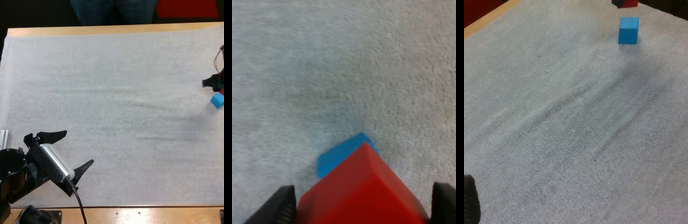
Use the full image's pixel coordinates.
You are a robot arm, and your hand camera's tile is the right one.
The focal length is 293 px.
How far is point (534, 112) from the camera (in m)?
0.540
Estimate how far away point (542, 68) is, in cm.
61.3
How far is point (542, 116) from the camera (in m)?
0.533
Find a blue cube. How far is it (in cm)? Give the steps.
Pixel: (629, 30)
Edges: (628, 17), (628, 44)
Span in the image = 44 - 17 = 27 px
True span: about 5.5 cm
Distance = focal length * true span / span in the image = 293 * 5.5 / 27 = 59.7 cm
